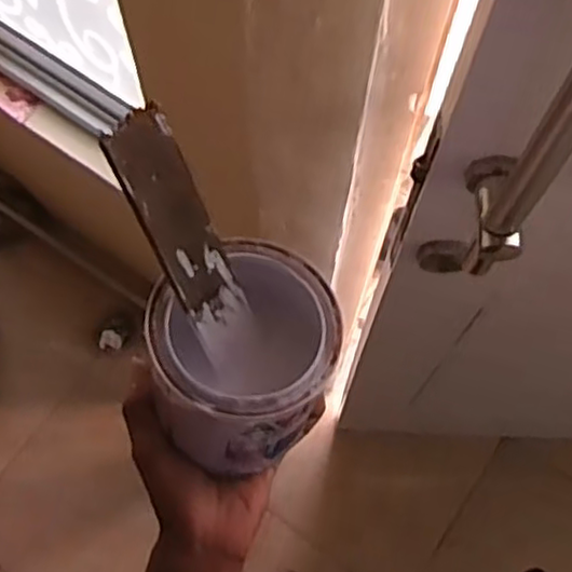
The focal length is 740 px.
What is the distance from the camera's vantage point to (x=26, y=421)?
1.57m

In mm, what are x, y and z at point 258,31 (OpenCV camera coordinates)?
(-21, -189, 553)

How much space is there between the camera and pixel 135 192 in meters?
0.35

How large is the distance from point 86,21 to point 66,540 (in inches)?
41.12

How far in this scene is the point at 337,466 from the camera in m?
1.51

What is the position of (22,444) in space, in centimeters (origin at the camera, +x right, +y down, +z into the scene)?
(-56.8, 34.1, 156.4)

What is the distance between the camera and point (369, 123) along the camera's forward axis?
65.6 cm

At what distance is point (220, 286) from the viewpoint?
40.7cm

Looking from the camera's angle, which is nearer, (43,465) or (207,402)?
(207,402)

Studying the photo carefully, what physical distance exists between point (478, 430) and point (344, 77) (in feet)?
3.58

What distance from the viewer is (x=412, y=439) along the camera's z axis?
4.961 ft

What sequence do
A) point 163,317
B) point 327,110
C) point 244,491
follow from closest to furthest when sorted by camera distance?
point 163,317, point 244,491, point 327,110

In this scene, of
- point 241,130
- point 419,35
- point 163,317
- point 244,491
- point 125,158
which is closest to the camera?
point 125,158

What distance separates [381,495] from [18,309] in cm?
92.8

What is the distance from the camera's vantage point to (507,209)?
506mm

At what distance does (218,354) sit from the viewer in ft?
1.38

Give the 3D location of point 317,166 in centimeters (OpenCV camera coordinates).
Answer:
(3.1, -11.7, 72.7)

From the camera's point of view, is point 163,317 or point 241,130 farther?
point 241,130

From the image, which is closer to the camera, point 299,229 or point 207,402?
point 207,402

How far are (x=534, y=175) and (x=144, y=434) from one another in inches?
11.50

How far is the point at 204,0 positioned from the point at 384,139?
212mm

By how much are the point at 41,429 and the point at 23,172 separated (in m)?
0.59

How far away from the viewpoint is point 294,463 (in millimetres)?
1524
